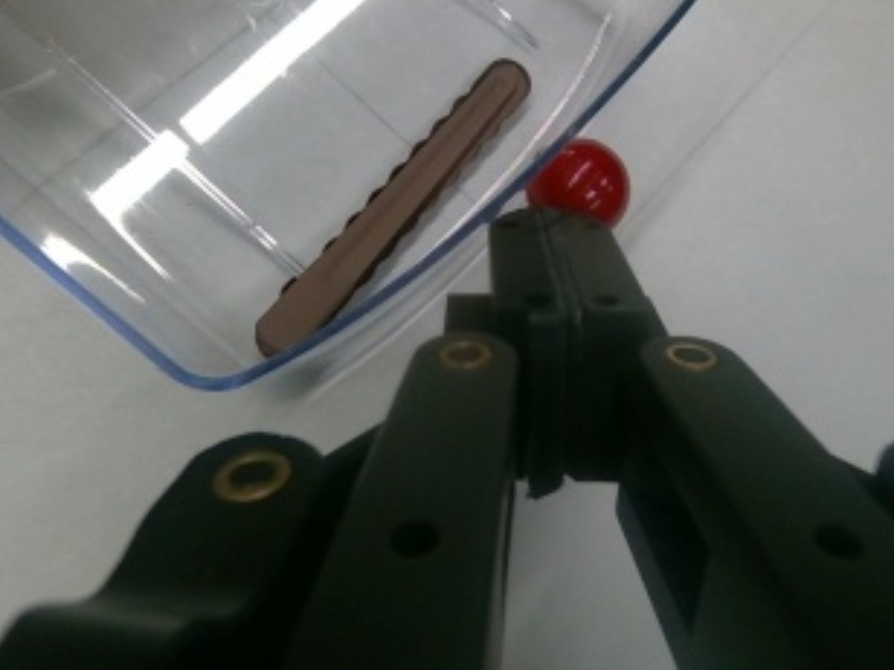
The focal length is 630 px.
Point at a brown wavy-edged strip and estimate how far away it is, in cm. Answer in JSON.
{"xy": [393, 204], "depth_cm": 13.0}
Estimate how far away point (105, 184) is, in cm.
12.8
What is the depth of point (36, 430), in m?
0.117
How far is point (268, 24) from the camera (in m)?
0.140
